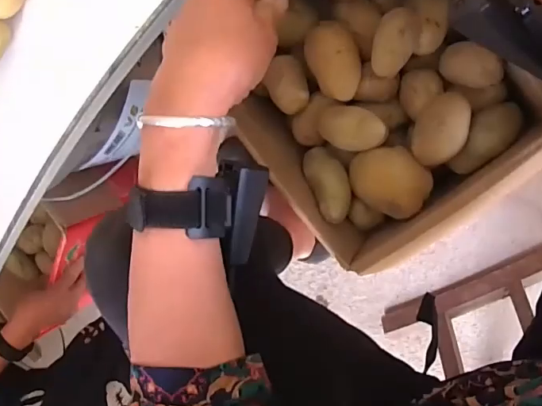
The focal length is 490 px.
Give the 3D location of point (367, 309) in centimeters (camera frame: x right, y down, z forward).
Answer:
(15.2, 17.3, 76.5)

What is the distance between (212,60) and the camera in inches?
10.72

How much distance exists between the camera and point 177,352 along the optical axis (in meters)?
0.277

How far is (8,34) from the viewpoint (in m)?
0.403

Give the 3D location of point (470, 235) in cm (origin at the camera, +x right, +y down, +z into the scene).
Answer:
(29.6, 5.2, 68.7)

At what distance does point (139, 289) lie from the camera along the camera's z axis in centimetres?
28.6

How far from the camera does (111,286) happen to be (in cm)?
34.2

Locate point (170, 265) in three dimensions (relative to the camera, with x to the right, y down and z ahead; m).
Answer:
(-0.058, 0.035, 0.273)

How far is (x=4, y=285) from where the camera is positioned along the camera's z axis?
726 mm

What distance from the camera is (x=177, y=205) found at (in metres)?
0.270

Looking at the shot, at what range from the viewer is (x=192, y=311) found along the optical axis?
10.95 inches

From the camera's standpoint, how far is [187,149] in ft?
0.865
